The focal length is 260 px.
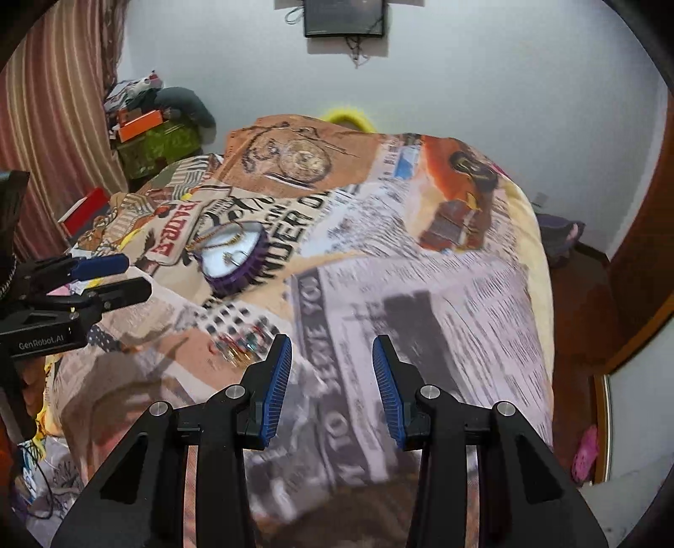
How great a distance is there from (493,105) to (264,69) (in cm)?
125.0

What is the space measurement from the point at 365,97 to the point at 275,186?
0.979m

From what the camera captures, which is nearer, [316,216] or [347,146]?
[316,216]

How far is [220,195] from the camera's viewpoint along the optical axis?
0.532 meters

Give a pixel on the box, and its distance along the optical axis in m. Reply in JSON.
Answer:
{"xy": [229, 257], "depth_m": 0.295}

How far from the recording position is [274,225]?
35.6 centimetres

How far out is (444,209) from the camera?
1.468 feet

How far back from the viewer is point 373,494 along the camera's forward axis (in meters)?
0.119

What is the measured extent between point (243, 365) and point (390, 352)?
13.4 cm

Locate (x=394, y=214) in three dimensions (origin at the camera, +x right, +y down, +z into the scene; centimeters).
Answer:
(10.1, -9.8, 38.4)

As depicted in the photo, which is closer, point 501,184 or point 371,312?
point 371,312

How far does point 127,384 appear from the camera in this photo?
6.28 inches

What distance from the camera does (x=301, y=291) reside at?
244 millimetres

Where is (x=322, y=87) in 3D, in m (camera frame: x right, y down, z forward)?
(-0.035, -1.021, 1.115)

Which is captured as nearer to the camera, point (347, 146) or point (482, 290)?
point (482, 290)

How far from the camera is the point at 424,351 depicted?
218mm

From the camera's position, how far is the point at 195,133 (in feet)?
4.643

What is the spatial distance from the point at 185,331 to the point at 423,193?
1.460ft
